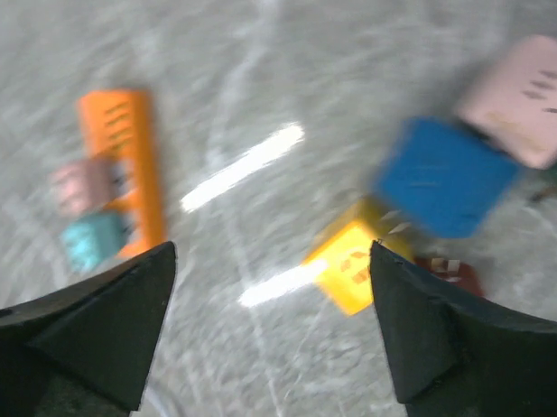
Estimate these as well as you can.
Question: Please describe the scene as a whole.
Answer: Two dark gripper fingers extend into view from the bottom of the image, over a grey, mottled surface. On the left lies an orange strip with a small pink block and a teal block against it. Towards the right are yellow, blue and pale pink blocks, along with a partly hidden dark red object.

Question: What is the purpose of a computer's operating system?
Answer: An operating system manages the computer's hardware and provides services for running programs.

Question: Judge whether the orange power strip at (123, 128) lies more than 60 centimeters away from the camera.
Answer: no

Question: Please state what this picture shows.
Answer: The picture shows a two-fingered gripper above a grey surface on which several colourful block-like objects are lying.

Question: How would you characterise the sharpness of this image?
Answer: The image is noticeably blurry and lacks fine detail.

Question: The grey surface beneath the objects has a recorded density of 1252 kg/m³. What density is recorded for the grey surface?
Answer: 1252 kg/m³

Question: Compare the depth of the spot at pixel (459, 176) and the teal plug at (91, 241); which is closer to the camera?
Answer: the spot at pixel (459, 176)

